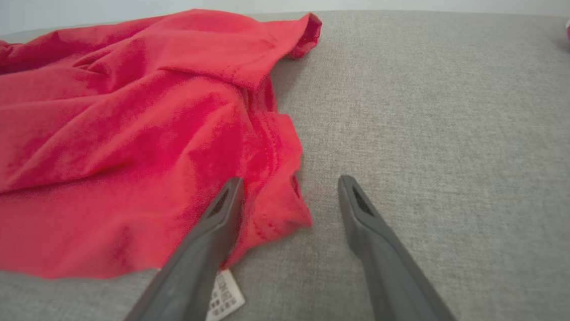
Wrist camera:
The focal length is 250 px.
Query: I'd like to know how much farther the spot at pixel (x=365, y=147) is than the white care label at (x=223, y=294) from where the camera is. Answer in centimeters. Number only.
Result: 3.6
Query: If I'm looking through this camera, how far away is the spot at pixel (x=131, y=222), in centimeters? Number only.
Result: 10.9
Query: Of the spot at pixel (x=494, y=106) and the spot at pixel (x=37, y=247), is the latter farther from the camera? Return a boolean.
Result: False
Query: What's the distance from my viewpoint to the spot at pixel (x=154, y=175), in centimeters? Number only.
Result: 12.8
